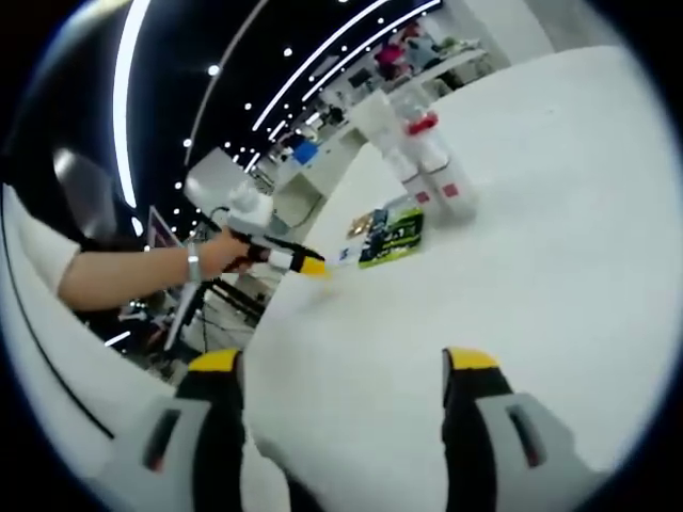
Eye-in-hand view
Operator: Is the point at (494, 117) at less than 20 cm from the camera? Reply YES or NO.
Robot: NO
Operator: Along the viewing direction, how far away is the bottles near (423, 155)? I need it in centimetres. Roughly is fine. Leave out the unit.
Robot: 22
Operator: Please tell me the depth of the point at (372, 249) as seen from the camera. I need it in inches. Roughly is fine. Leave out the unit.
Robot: 14
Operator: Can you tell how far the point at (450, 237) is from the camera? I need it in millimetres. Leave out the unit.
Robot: 252
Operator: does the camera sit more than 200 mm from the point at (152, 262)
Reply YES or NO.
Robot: YES
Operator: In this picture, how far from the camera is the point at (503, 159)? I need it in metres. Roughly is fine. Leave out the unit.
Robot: 0.25
